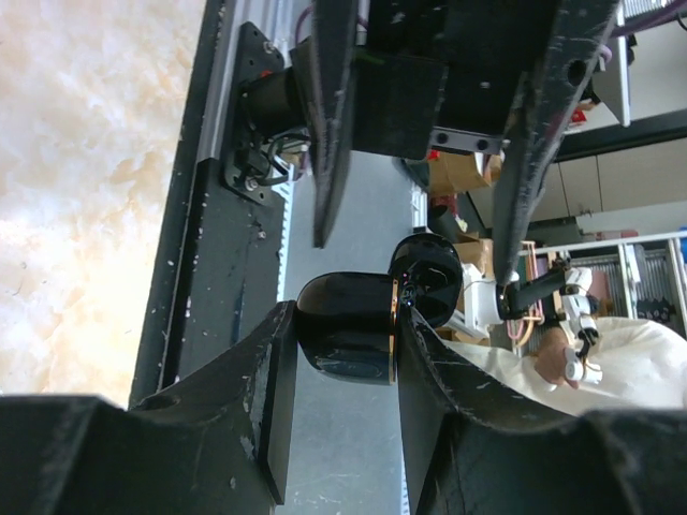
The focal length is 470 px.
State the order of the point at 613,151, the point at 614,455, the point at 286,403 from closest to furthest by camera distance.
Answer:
the point at 614,455 → the point at 286,403 → the point at 613,151

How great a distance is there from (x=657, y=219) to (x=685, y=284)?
117.0 centimetres

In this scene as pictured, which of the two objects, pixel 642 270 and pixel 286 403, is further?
pixel 642 270

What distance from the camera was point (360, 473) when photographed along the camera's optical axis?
24.02 inches

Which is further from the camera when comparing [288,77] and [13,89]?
[288,77]

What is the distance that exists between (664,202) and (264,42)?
15.547 ft

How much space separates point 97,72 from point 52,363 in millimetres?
213

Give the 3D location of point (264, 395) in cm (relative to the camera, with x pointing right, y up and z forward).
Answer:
(-1.5, -2.6, 8.7)

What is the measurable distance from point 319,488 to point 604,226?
4600 millimetres

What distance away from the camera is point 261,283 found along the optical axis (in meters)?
0.479

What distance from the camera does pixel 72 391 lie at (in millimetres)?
302

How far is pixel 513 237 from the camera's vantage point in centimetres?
17.0

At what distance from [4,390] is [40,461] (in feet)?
0.992

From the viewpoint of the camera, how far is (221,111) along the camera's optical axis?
1.484 feet

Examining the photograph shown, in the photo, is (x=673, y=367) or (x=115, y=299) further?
(x=673, y=367)

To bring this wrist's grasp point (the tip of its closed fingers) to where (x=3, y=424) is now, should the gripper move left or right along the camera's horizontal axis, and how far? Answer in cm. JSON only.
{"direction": "left", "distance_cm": 2.5}

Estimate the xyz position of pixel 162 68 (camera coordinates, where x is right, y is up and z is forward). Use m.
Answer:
(-0.158, 0.165, 0.402)

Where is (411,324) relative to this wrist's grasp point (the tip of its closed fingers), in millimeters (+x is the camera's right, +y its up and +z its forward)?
(18, 2, -26)

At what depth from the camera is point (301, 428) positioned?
1.663 ft

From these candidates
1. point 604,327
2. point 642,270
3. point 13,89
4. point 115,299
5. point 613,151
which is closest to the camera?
point 13,89

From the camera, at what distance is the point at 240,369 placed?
9.1 cm

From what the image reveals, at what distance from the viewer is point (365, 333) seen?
124mm

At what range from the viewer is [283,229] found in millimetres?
523

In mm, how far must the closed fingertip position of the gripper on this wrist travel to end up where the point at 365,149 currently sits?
114

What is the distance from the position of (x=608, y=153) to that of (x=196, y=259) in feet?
15.048

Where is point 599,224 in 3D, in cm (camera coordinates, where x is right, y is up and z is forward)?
(242.9, 31.2, 437.1)

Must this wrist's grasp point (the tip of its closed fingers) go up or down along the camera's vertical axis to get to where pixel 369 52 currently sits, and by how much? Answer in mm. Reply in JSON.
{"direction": "up", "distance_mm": 111}
